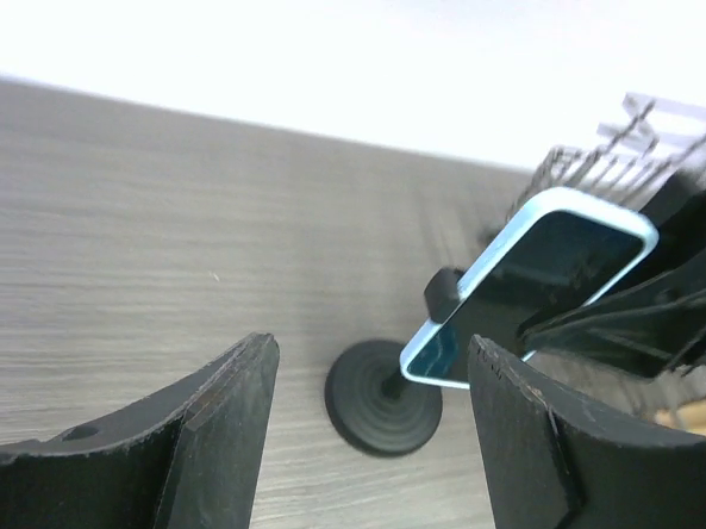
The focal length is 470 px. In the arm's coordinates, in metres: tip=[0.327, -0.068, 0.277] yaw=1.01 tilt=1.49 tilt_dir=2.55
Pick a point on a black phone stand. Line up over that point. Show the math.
Black phone stand: at (387, 416)
Going straight down, the gripper lands at: (253, 498)
Error right in the picture ≈ 0.103 m
Error up in the picture ≈ 0.071 m
Picture right, in the arm's axes = (cos(yaw), sin(yaw)) = (cos(1.01), sin(1.01)) = (0.532, 0.847)
Picture up, in the arm's axes = (-sin(yaw), cos(yaw)) = (-0.847, 0.532)
Move = error right × picture right + error up × picture up = 0.103 × (0.532, 0.847) + 0.071 × (-0.847, 0.532) = (-0.005, 0.125) m
Goal = tip + move = (0.327, -0.068) + (-0.005, 0.125) = (0.322, 0.057) m
Distance to move = √((-0.005)² + 0.125²) = 0.125 m
Lined up before the move (within 0.02 m)? 0.125 ≥ 0.02, so no
